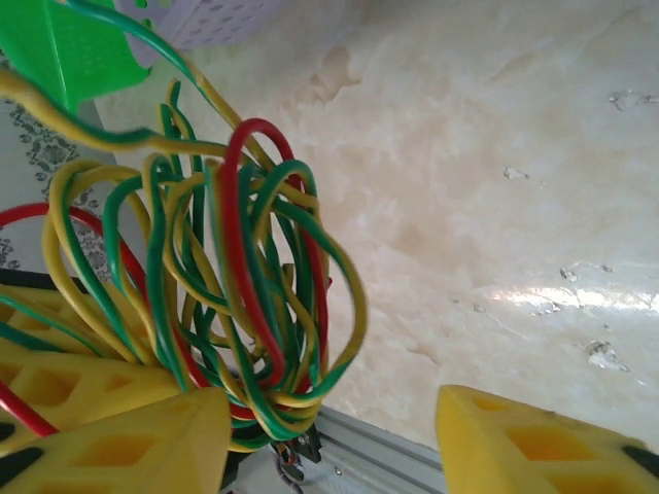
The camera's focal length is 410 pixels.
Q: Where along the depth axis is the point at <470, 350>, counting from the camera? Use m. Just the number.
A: 0.247
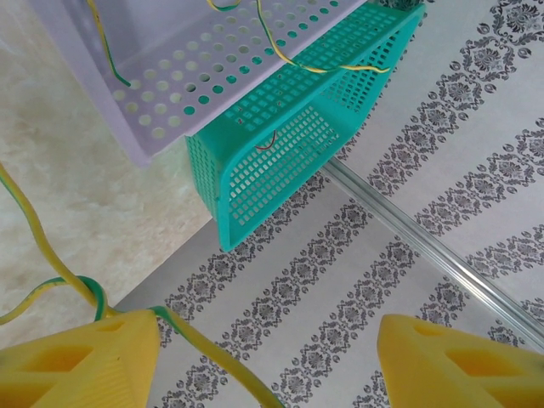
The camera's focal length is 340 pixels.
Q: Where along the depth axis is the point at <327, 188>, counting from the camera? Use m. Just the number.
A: 0.811
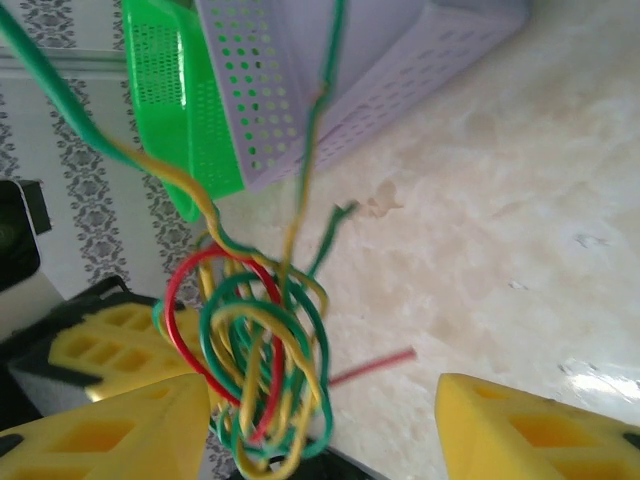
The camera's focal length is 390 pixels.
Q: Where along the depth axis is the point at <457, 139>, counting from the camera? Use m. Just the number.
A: 0.257
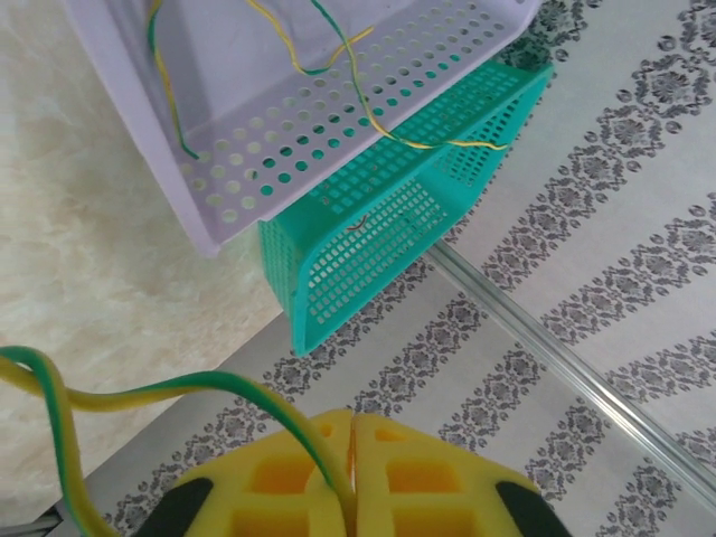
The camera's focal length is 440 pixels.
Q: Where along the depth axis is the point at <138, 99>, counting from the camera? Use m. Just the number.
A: 0.149
